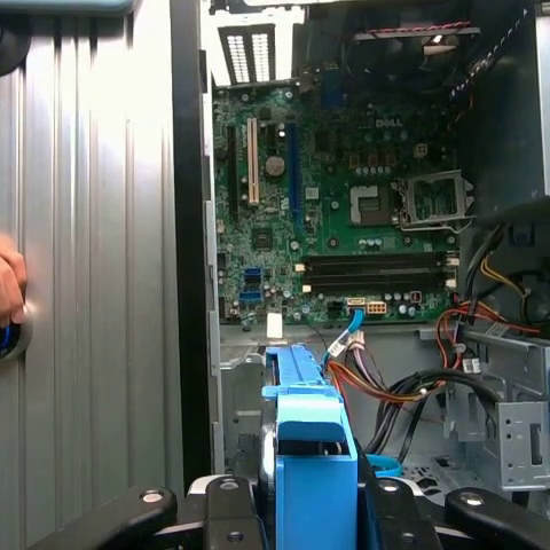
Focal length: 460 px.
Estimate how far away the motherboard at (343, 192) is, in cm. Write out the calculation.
Real size ≈ 22.9 cm
Edges: (340, 93), (347, 318)
Size in pixels = √((347 − 340)² + (318 − 93)²) = 225 px
Distance = focal length × real size ÷ size in pixels = 460 × 22.9 ÷ 225 = 46.8 cm
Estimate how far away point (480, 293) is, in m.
0.457
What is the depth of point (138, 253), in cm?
48.2
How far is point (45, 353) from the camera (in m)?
0.484
